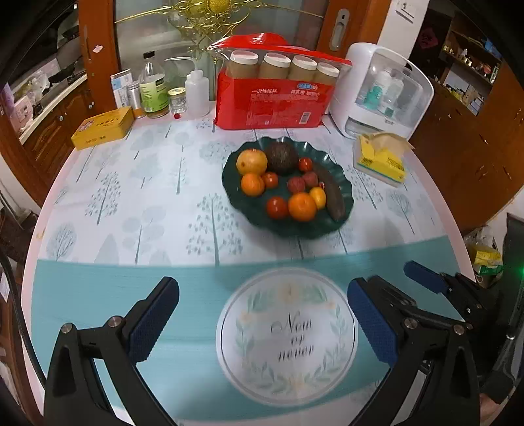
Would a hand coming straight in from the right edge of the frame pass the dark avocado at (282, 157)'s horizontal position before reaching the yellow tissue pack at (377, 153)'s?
No.
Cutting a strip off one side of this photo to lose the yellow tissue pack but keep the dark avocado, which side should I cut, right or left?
Right.
